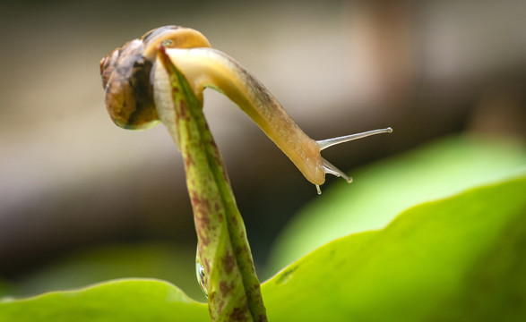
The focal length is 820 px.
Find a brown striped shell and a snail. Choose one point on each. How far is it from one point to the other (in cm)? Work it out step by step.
Brown striped shell: pixel (138, 74), depth ≈ 8.7 cm
Snail: pixel (202, 72), depth ≈ 8.7 cm
Difference in the image plane ≈ 0.7 cm
Depth difference = 8.7 - 8.7 = 0.0 cm
Straight-line distance = sqrt(difference in the image plane^2 + depth difference^2) = sqrt(0.7^2 + 0.0^2) = 0.7 cm
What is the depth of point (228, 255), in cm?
8.7
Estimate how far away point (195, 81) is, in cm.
8.7
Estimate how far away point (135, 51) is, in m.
0.088
